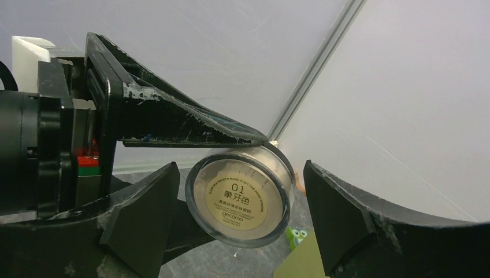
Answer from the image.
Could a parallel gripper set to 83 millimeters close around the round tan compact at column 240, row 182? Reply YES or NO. YES
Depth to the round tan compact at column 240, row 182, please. 0.134 meters
